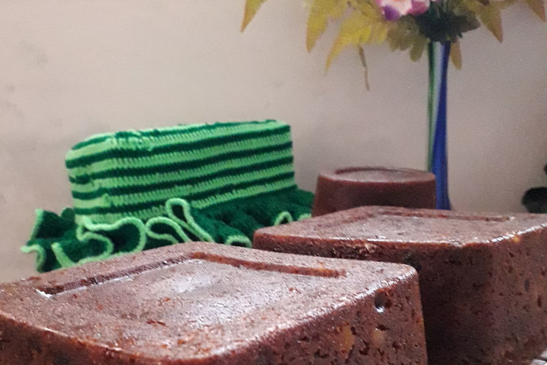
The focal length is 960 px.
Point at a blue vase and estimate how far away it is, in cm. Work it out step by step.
Pixel: (437, 120)
Opposite edges: (436, 43), (439, 208)
Size in pixels = sqrt((439 - 436)**2 + (208 - 43)**2) = 165 px
Physical size ~ 17.4 cm
Depth = focal length * physical size / size in pixels = 960 * 17.4 / 165 = 101.2 cm
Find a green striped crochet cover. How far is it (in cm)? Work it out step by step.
Pixel: (170, 191)
Opposite edges: (36, 220), (291, 164)
Size in pixels = sqrt((291 - 36)**2 + (220 - 164)**2) = 261 px
Physical size ~ 25.9 cm
Depth = focal length * physical size / size in pixels = 960 * 25.9 / 261 = 95.3 cm
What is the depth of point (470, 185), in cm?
114.7
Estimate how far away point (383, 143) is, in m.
1.138
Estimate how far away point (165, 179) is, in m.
0.952
